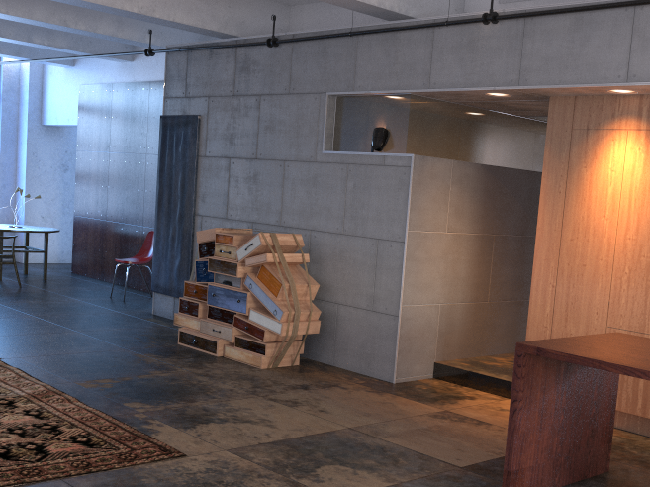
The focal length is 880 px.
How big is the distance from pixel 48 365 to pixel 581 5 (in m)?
5.46

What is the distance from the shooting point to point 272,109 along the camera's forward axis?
9644mm

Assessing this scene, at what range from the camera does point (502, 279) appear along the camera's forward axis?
911 centimetres

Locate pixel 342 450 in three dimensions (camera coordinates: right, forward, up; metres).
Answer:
(0.12, 5.91, -1.41)

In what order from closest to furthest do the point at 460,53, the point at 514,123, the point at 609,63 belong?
the point at 609,63, the point at 460,53, the point at 514,123

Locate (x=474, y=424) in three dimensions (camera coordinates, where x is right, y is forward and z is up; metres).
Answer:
(1.19, 6.83, -1.44)

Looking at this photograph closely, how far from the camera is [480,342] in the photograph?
29.4 ft

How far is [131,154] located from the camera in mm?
13985

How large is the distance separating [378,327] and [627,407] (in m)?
2.51

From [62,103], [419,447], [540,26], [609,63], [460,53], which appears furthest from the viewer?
[62,103]

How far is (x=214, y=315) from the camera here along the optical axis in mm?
9197

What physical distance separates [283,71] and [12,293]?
5.45 metres

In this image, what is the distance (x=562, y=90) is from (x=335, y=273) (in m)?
2.97

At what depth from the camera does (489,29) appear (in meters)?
7.41

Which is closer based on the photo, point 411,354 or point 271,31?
point 411,354

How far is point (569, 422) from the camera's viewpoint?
5369mm

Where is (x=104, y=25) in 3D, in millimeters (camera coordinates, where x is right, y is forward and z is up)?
(-2749, 11540, 2727)

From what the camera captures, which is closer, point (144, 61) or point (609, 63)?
point (609, 63)

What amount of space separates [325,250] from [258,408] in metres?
2.41

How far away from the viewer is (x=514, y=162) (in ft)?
30.7

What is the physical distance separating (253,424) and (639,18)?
411 centimetres

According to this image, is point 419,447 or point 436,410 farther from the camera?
point 436,410

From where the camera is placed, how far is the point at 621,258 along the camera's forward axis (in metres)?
6.93
